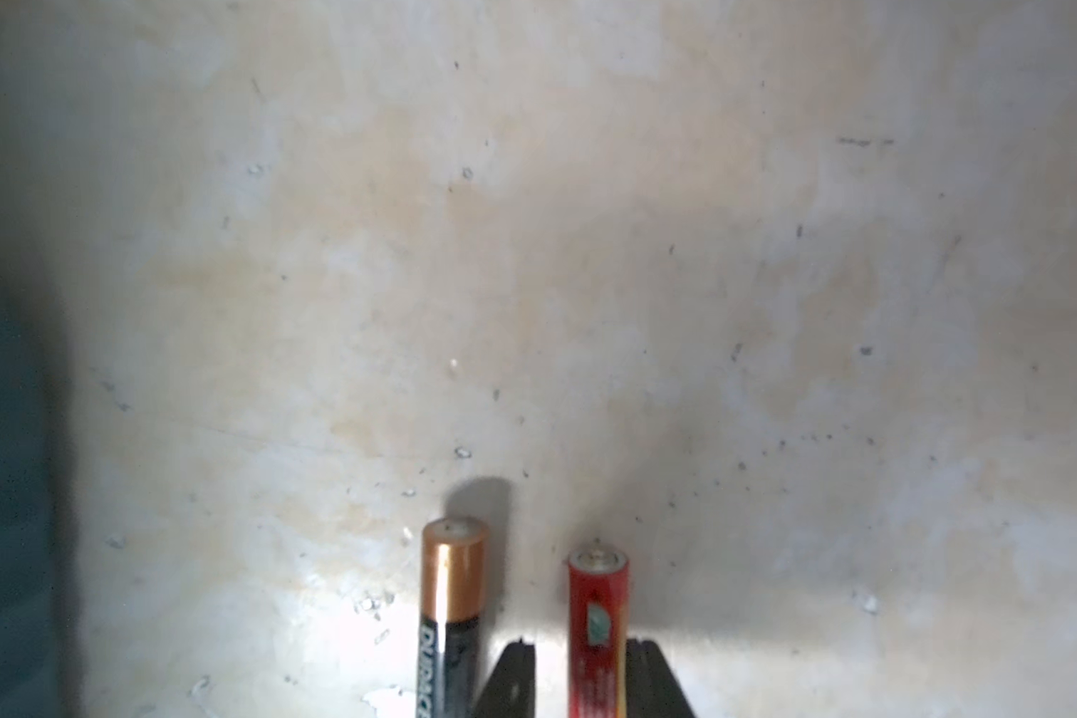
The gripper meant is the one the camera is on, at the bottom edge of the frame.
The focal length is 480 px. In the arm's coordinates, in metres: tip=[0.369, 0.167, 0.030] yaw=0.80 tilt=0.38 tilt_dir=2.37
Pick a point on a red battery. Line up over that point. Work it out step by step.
Red battery: pixel (599, 568)
Where the gripper would land: (580, 671)
Offset right in the image ~ 0.003 m
Offset up in the image ~ 0.018 m
Image right, in the arm's axes = (cos(yaw), sin(yaw)) = (cos(0.80), sin(0.80)) = (0.697, 0.717)
Image up, in the arm's axes = (-sin(yaw), cos(yaw)) = (-0.717, 0.697)
Move = offset right * image right + offset up * image up = 0.003 * (0.697, 0.717) + 0.018 * (-0.717, 0.697) = (-0.011, 0.015) m
New position = tip + move = (0.369, 0.167) + (-0.011, 0.015) = (0.358, 0.182) m
Length of the move = sqrt((-0.011)**2 + 0.015**2) = 0.019 m
Lined up before the move (within 0.02 m)? 0.019 < 0.02, so yes
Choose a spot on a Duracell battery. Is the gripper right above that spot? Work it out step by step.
Duracell battery: pixel (456, 535)
Where the gripper would land: (580, 671)
Offset right in the image ~ -0.026 m
Offset up in the image ~ 0.024 m
Image right, in the arm's axes = (cos(yaw), sin(yaw)) = (cos(0.80), sin(0.80)) = (0.697, 0.717)
Image up, in the arm's axes = (-sin(yaw), cos(yaw)) = (-0.717, 0.697)
Move = offset right * image right + offset up * image up = -0.026 * (0.697, 0.717) + 0.024 * (-0.717, 0.697) = (-0.035, -0.002) m
New position = tip + move = (0.369, 0.167) + (-0.035, -0.002) = (0.334, 0.165) m
Length of the move = sqrt((-0.035)**2 + (-0.002)**2) = 0.035 m
Lined up (within 0.02 m)? 0.035 >= 0.02, so no
